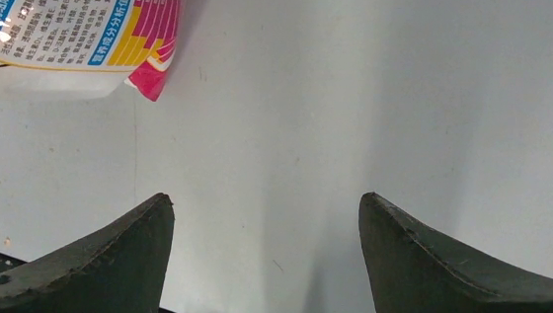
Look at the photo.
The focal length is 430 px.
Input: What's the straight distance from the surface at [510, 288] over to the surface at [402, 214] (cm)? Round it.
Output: The distance is about 5 cm.
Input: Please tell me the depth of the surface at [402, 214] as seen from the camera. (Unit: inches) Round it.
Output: Maybe 5 in.
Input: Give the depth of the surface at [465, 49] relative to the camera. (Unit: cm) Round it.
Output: Close to 27 cm.
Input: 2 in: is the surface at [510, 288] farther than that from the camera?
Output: yes
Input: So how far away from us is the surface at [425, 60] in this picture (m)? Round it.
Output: Roughly 0.28 m from the viewpoint.
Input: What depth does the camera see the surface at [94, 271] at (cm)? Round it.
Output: Estimated at 8 cm.
